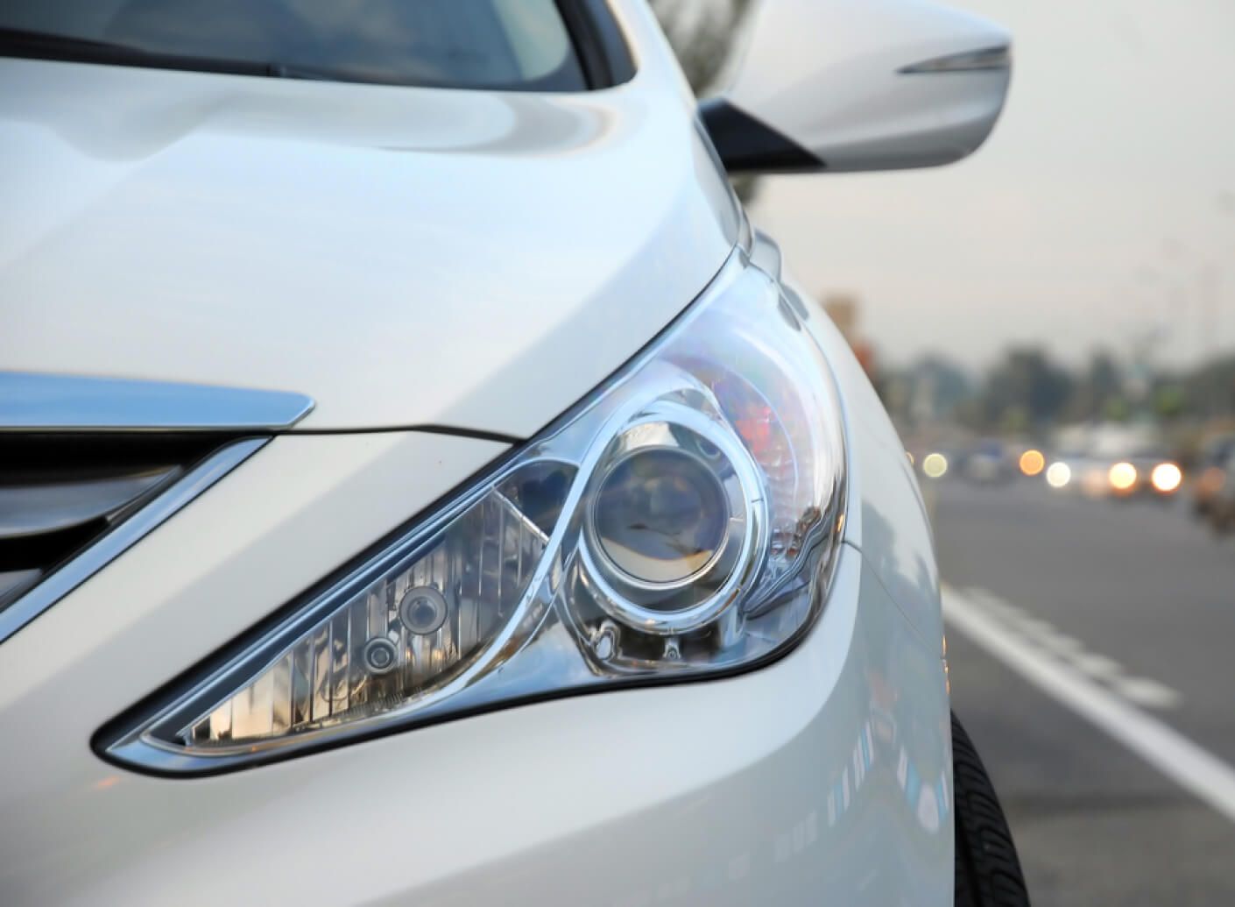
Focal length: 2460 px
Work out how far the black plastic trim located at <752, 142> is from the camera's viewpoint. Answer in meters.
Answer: 2.28
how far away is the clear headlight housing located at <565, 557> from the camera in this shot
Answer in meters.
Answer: 1.65
